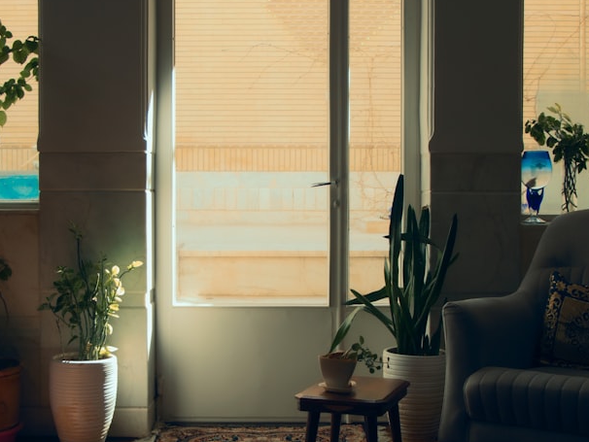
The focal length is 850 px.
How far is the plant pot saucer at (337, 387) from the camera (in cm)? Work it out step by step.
Opposite edges: (318, 386), (356, 383)
Physical span ≈ 13.2 cm
Span in the image = sqrt((356 - 318)^2 + (386 - 383)^2) = 38 px
Distance from the camera = focal length * physical span / span in the image = 850 * 13.2 / 38 = 295.3 cm
